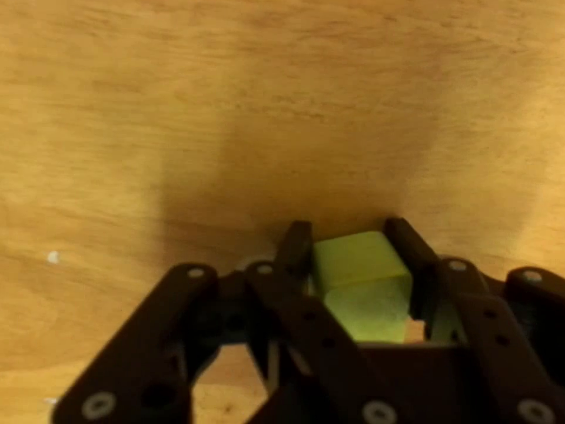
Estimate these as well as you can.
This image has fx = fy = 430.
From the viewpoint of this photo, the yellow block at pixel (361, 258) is 14.4cm away.
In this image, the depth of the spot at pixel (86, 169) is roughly 14.5cm.
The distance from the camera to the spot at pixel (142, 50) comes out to 13.3cm.
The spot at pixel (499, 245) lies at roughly 17.7cm from the camera.
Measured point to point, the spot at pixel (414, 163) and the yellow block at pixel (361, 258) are 4.3cm apart.
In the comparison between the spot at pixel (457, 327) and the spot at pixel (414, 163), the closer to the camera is the spot at pixel (457, 327).
